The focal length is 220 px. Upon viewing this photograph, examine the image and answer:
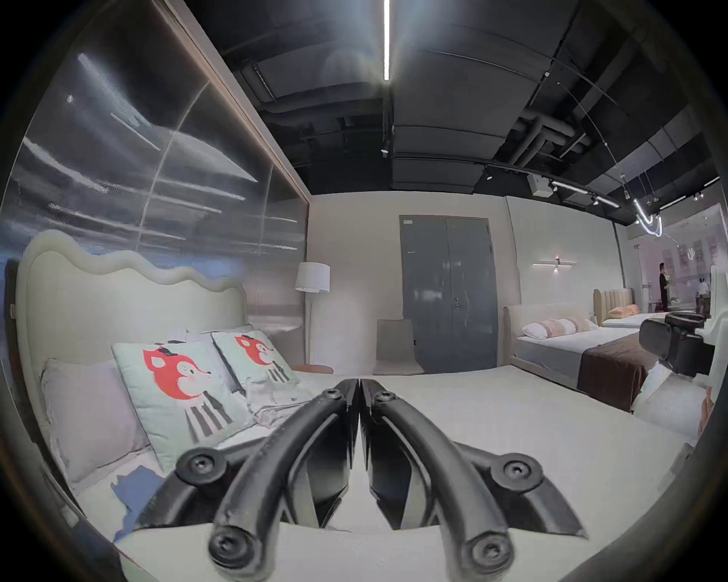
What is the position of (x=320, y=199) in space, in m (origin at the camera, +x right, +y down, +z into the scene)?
(-0.697, -1.451, 3.190)

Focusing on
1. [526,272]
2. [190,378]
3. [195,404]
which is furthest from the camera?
[526,272]

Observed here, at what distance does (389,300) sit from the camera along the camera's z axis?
293.7 cm

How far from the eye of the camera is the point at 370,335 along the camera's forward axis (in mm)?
2901

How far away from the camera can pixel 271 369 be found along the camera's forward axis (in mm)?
981

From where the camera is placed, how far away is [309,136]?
286.1 cm

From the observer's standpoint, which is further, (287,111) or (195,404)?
(287,111)

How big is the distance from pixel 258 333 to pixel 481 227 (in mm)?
3246

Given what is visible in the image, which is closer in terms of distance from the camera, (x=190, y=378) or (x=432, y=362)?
(x=190, y=378)

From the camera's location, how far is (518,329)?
2.479 meters

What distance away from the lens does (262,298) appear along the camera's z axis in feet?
6.185

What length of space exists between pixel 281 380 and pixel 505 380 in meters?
1.238

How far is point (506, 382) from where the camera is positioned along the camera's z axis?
0.968m

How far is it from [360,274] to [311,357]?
4.471 ft

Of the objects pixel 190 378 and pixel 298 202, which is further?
pixel 298 202

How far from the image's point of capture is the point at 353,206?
3.126 metres

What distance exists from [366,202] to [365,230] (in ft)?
1.541

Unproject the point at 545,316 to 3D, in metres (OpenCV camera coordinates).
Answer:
(2.694, 0.386, 2.451)

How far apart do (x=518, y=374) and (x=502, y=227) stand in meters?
2.681

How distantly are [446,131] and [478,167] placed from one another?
841mm

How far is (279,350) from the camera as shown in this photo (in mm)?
2120

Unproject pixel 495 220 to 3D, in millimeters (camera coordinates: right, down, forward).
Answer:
(2080, -1113, 2909)

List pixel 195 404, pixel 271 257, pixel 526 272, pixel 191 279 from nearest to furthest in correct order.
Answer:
pixel 195 404 → pixel 191 279 → pixel 271 257 → pixel 526 272
